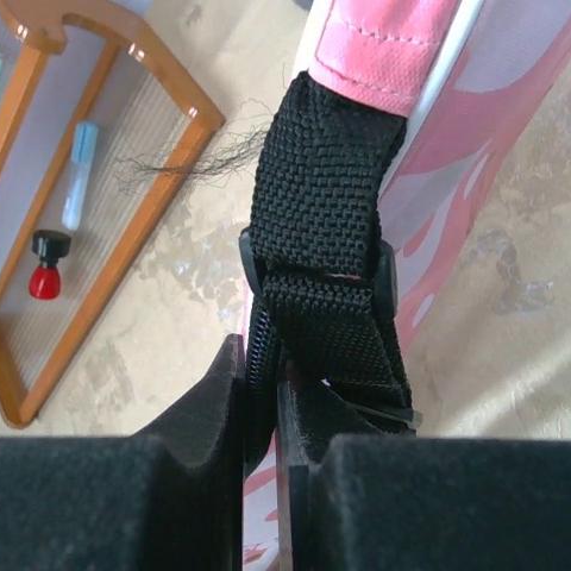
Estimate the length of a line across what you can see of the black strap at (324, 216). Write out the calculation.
Real span ≈ 5.8 cm
Endpoints: (321, 85), (328, 378)
Span in pixels = √((328 - 321)² + (378 - 85)²) = 293 px
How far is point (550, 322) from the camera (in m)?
0.299
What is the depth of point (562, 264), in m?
0.294
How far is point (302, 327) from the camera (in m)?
0.102
